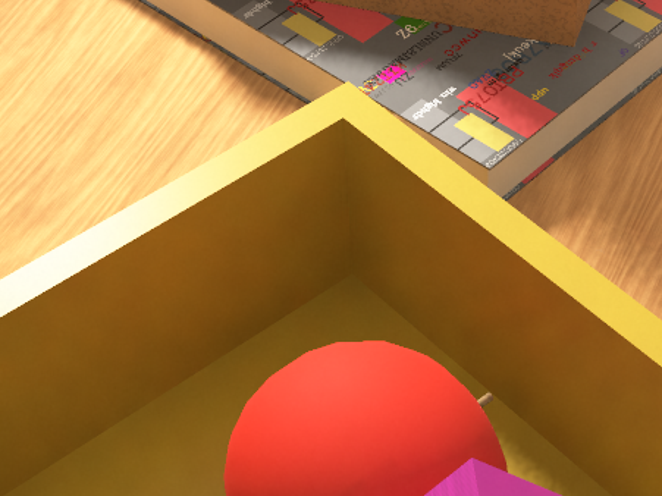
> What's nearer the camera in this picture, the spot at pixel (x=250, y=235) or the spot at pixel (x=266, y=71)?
Looks like the spot at pixel (x=250, y=235).
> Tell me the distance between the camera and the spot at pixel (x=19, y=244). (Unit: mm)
Close to 617 mm.
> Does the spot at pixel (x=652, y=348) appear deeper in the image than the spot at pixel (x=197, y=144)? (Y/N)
N
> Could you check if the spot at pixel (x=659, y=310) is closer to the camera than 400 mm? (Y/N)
N
